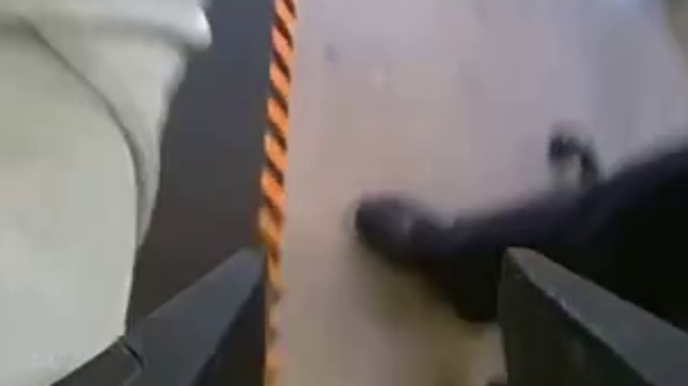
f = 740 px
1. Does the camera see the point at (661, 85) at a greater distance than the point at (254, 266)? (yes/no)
yes
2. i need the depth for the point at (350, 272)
127.4 centimetres
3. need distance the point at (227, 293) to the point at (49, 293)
15.4 centimetres
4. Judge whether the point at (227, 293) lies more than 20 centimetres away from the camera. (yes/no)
no
